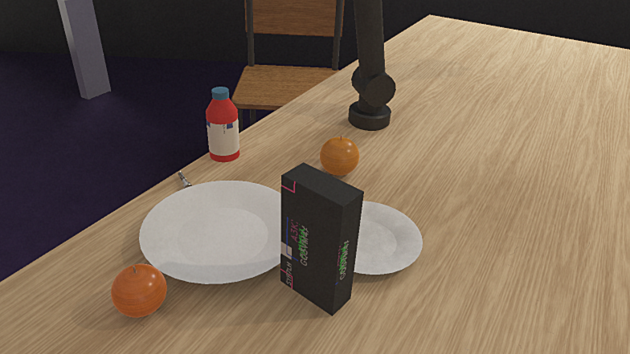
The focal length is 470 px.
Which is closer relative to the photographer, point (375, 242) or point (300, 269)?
point (300, 269)

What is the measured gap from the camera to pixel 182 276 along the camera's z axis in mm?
605

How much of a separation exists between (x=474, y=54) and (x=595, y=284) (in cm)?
98.0

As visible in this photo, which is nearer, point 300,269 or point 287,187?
point 287,187

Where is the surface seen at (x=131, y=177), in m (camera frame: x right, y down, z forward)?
(-0.847, 0.000, 2.134)

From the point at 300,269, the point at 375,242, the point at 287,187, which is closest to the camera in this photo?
the point at 287,187

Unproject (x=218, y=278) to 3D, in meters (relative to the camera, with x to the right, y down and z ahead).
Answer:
(-0.127, 0.134, 0.609)

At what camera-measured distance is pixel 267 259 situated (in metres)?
0.650

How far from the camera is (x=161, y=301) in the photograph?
56.6 centimetres

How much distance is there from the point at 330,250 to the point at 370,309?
0.398ft

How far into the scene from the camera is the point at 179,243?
26.91 inches

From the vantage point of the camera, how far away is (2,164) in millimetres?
2169

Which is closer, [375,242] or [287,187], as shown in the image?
[287,187]

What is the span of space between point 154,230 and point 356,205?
1.090ft

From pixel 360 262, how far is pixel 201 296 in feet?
0.734

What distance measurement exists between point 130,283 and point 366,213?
14.69 inches

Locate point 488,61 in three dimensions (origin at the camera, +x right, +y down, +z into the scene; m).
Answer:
(0.531, -0.353, 1.428)

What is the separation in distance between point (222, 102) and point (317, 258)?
15.49 inches

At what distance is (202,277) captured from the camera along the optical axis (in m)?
0.612

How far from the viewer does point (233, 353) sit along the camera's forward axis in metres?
0.540

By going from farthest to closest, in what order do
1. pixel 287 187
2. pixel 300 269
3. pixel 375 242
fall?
pixel 375 242 → pixel 300 269 → pixel 287 187

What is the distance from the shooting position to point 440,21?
179.4 cm

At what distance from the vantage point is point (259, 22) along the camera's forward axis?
78.79 inches
